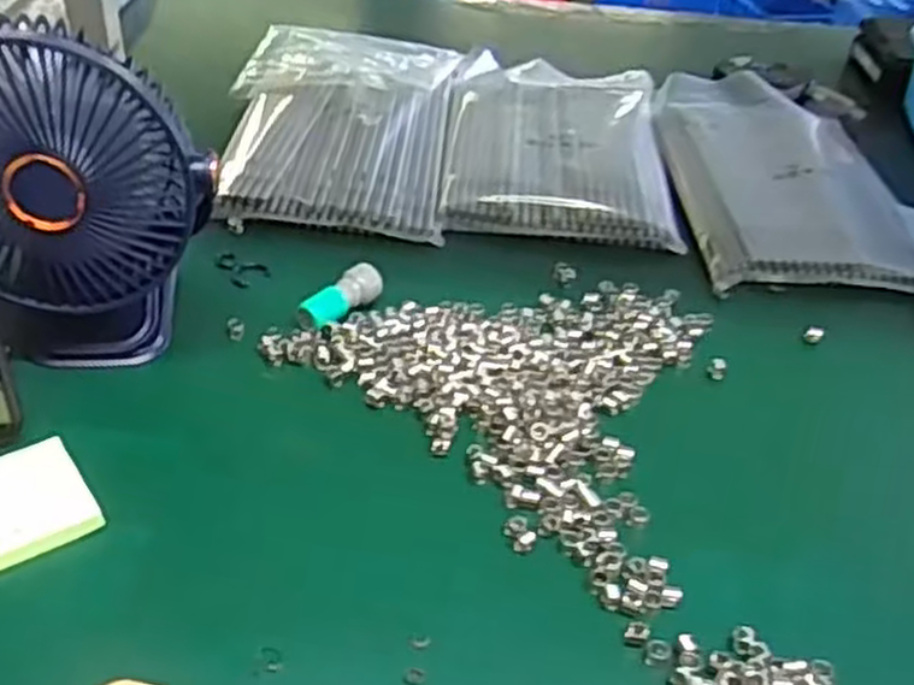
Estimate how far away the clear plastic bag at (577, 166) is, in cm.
81.6
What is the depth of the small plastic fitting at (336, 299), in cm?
60.7
